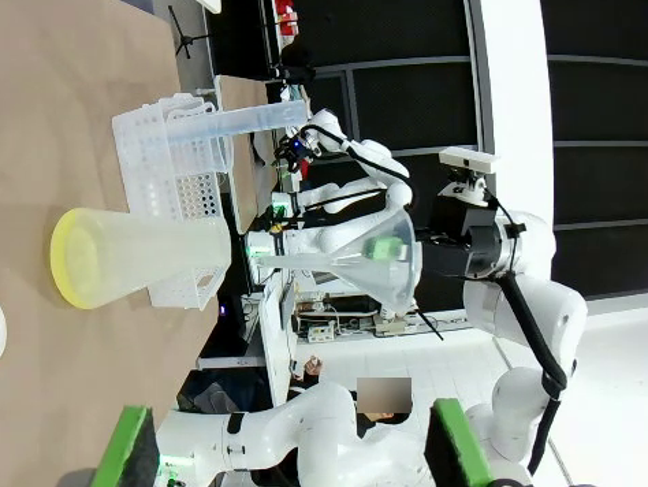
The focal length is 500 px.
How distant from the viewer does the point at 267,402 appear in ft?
7.89

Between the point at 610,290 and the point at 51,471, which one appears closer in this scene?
the point at 51,471

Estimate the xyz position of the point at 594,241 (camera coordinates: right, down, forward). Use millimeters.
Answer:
(2871, -61, 4727)

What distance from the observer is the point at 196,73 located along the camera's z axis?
388.0 centimetres

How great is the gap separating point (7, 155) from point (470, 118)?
14.935ft

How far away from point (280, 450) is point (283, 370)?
5.010 feet

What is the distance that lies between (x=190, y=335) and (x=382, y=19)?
406.3 centimetres

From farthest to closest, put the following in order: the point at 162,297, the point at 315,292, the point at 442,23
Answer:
the point at 442,23 > the point at 315,292 > the point at 162,297

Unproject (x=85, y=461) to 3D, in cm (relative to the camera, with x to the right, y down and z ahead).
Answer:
(-24.0, 21.8, 42.4)

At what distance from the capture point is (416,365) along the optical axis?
4549mm

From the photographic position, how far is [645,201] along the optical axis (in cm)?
456.8

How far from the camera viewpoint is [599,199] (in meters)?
4.55

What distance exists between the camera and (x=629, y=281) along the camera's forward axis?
16.122 ft

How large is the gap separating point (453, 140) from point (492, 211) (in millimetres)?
4217

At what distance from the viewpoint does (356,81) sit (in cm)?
436.6

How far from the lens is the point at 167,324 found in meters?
0.70

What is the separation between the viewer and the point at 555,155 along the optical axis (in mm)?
4386

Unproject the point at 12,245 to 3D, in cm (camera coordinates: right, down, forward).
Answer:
(-26.4, -0.2, 36.3)

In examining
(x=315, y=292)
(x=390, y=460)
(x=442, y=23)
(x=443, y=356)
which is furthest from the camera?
(x=443, y=356)

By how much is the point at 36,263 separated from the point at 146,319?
25.1cm

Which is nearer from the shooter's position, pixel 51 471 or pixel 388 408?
pixel 51 471

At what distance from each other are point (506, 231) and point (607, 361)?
14.577 feet

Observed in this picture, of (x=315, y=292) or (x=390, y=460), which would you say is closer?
(x=390, y=460)
